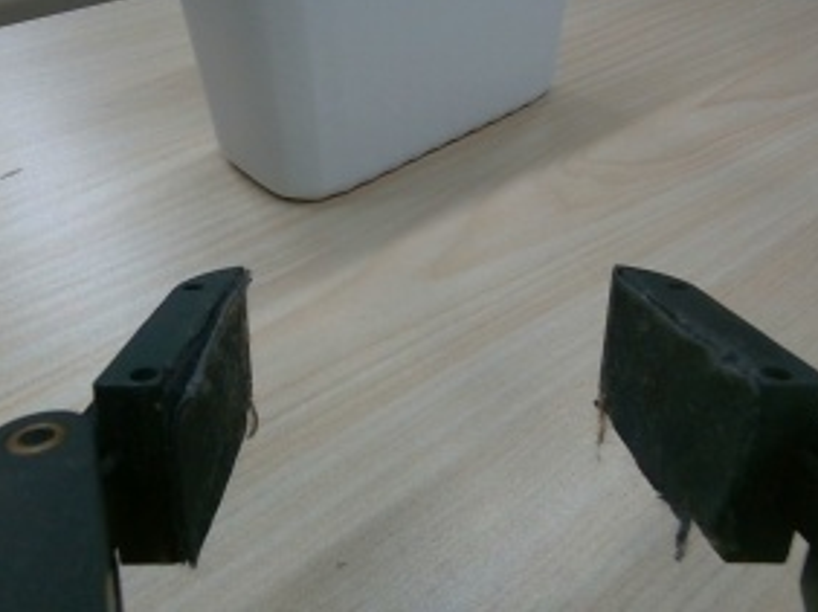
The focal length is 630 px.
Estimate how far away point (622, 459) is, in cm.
13.3
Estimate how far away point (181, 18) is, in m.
0.386
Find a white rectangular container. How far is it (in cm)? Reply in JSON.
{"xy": [375, 21], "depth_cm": 19.1}
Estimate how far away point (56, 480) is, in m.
0.060
